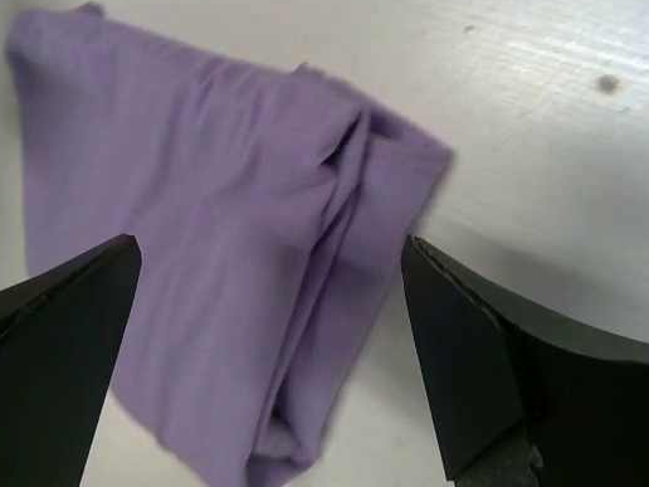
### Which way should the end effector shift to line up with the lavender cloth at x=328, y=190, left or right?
right

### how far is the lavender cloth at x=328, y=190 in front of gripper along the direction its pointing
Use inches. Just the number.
2.3

